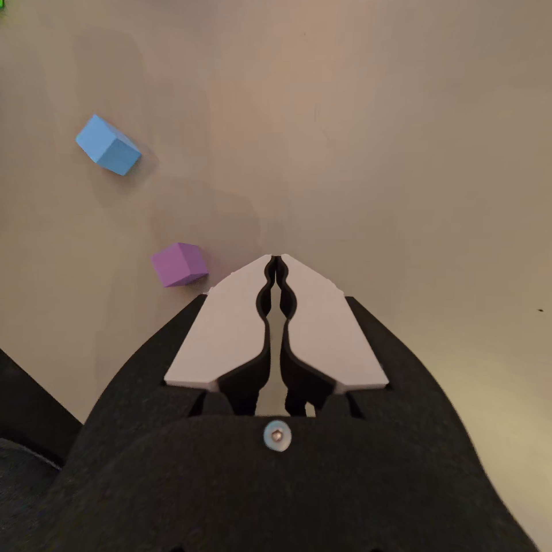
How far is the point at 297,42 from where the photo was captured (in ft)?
0.532

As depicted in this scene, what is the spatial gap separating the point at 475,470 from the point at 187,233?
195 millimetres

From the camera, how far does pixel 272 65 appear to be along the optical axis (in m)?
0.167

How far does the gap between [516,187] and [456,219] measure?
0.038m

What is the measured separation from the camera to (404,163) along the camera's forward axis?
15.6 centimetres

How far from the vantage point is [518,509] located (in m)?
0.158

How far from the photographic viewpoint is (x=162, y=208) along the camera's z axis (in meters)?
0.190

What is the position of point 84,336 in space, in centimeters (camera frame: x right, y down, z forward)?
(-17.5, 5.5, 21.2)

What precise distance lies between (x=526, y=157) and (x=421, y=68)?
8.6 cm

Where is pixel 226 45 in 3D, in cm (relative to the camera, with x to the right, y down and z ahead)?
(-3.7, -17.0, 17.1)

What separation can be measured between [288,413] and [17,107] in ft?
1.161

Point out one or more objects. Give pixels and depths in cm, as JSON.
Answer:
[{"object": "purple cube", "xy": [179, 264], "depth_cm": 16.3}, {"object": "table", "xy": [388, 149], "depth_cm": 15.7}, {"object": "light blue cube", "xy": [107, 145], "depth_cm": 16.7}]

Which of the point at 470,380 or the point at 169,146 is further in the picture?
the point at 169,146

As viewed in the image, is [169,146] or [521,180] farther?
[169,146]

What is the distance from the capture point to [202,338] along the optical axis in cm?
7.6

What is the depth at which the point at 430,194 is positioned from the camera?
0.508 ft

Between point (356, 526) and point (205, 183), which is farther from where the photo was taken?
point (205, 183)

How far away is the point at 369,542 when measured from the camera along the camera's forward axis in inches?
1.46
